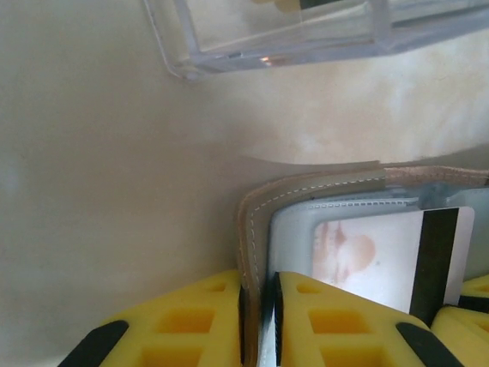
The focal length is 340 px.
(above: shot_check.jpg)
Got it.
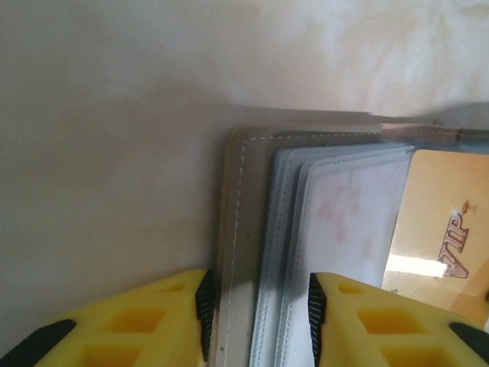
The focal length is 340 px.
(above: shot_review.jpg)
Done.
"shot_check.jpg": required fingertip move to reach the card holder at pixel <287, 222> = Right 0.007 meters / up 0.015 meters / forward 0.010 meters
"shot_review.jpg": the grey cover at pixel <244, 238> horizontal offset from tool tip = Left 0.005 meters
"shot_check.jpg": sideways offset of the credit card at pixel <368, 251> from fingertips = Right 0.034 meters
